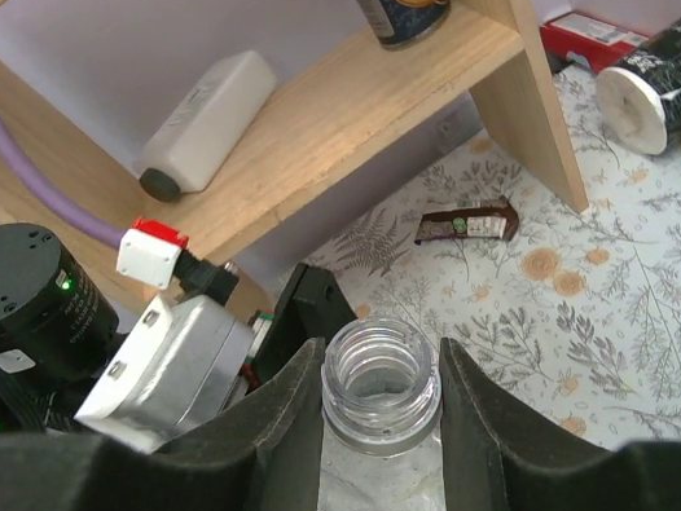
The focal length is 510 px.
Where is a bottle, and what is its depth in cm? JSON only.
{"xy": [187, 152], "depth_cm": 46.9}
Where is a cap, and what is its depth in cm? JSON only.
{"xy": [154, 183], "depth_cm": 47.8}
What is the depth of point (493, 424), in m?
0.085
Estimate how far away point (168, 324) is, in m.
0.164
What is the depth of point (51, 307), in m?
0.198
